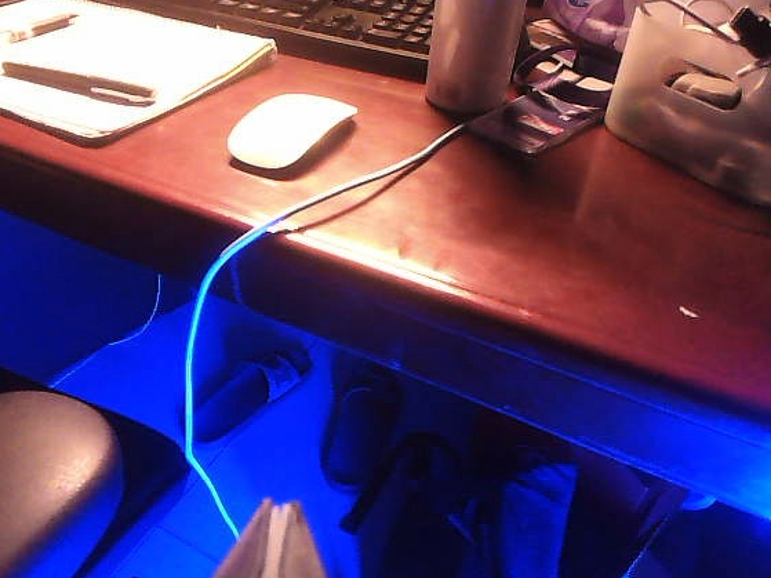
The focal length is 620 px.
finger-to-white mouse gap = 355 millimetres
